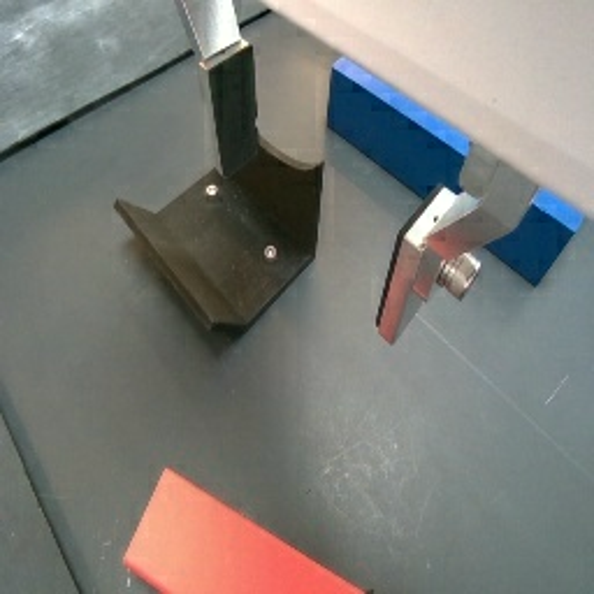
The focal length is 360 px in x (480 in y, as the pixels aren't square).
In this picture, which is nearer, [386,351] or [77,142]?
[386,351]

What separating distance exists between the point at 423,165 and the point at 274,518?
0.814ft

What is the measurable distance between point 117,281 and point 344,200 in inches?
7.95

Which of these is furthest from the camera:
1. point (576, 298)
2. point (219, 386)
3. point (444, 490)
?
point (576, 298)

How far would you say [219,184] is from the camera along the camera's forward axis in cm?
32.9

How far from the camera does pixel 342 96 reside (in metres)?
0.350

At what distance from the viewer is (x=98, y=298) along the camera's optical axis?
0.921ft

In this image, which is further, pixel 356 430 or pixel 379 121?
pixel 379 121

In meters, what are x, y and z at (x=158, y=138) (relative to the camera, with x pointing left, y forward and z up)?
(0.134, 0.367, 0.121)

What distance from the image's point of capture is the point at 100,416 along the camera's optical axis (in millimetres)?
239

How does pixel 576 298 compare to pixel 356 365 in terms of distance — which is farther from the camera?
pixel 576 298

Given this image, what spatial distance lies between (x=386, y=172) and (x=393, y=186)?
1.6 centimetres

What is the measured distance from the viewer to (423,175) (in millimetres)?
323

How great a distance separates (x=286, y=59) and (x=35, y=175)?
0.288 meters

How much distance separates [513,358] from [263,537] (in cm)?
20.4

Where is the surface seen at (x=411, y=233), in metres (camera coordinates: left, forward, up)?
(-0.036, 0.106, 0.014)

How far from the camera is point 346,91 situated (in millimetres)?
343

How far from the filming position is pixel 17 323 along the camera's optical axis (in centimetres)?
27.0

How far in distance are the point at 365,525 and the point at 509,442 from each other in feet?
0.351

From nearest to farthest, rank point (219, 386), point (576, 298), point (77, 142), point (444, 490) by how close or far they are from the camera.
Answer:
point (444, 490)
point (219, 386)
point (576, 298)
point (77, 142)

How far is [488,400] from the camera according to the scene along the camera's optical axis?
25.0cm

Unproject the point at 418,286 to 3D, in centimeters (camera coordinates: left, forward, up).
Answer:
(-4.0, 11.1, 0.2)

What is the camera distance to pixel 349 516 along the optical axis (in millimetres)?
216
